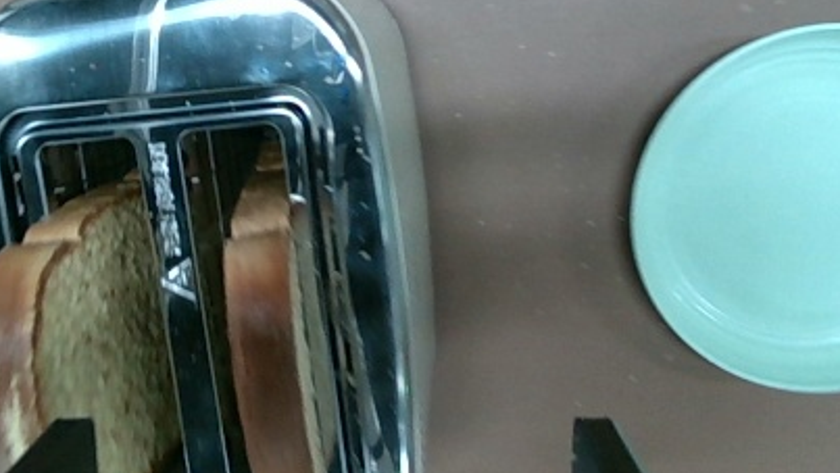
If the image is given a quarter turn clockwise, would the toaster located at (142, 67) end up above or below the bread located at (278, 330)?
(A) below
(B) above

(B)

Starting at the toaster located at (142, 67) in the picture, which direction, left or right, leads horizontally to the bread located at (278, 330)?
(A) right
(B) left

(A)

For someone behind the camera facing the same way, is the mint-green plate located at (832, 192) on their left-hand side?
(A) yes
(B) no

(B)

Reading the picture as a north-up map, is the toaster located at (142, 67) further north than the bread located at (278, 330)?
(A) no
(B) yes

(B)

